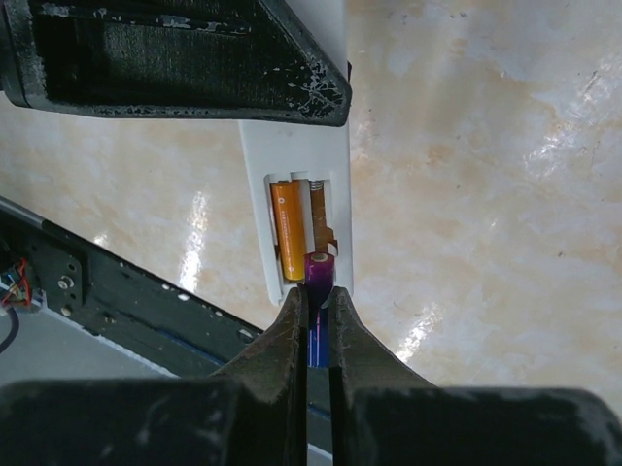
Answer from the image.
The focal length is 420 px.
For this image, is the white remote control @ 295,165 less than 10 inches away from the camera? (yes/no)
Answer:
Yes.
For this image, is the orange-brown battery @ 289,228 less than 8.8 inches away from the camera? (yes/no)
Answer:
Yes.
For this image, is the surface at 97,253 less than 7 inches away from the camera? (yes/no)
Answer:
No.
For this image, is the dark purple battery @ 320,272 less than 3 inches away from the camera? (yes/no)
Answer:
No.
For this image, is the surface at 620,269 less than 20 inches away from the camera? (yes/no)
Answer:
Yes.
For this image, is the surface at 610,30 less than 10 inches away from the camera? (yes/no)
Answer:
Yes.
